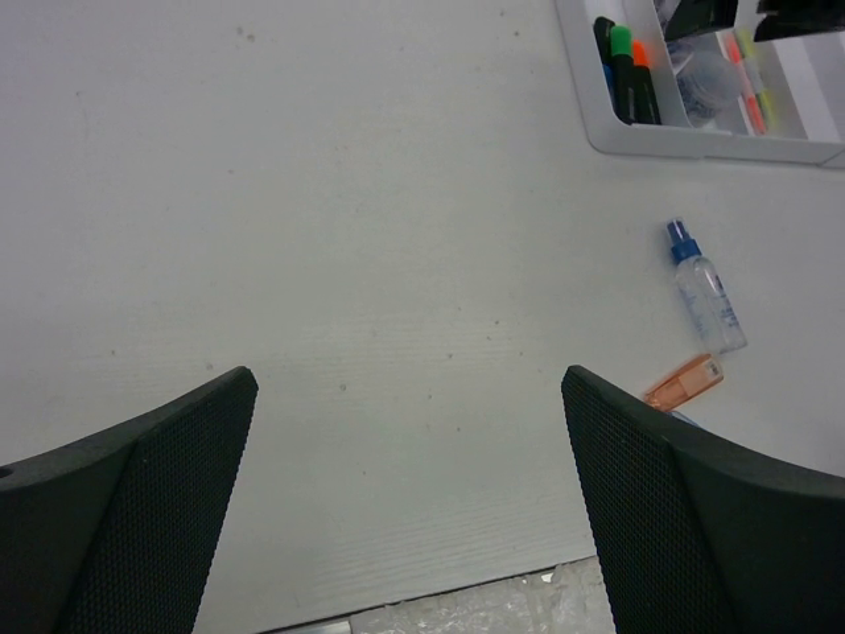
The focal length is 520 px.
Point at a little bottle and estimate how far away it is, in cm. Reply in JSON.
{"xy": [705, 297], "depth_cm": 45.6}
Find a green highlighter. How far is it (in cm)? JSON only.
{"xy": [621, 33], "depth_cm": 51.3}
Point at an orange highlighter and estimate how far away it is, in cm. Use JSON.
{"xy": [732, 40], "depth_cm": 59.6}
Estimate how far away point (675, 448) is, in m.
0.090
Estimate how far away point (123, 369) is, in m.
0.337
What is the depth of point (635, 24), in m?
0.551
